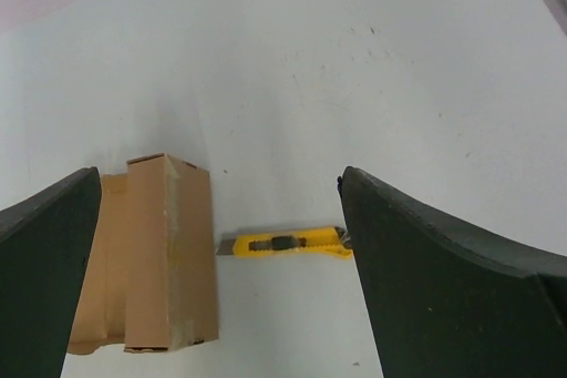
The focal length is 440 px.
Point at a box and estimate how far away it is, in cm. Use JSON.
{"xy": [150, 294], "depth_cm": 39.7}
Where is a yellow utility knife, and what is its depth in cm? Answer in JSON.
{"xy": [330, 241], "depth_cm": 44.4}
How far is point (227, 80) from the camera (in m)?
0.55
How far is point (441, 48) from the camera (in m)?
0.48
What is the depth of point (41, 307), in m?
0.10
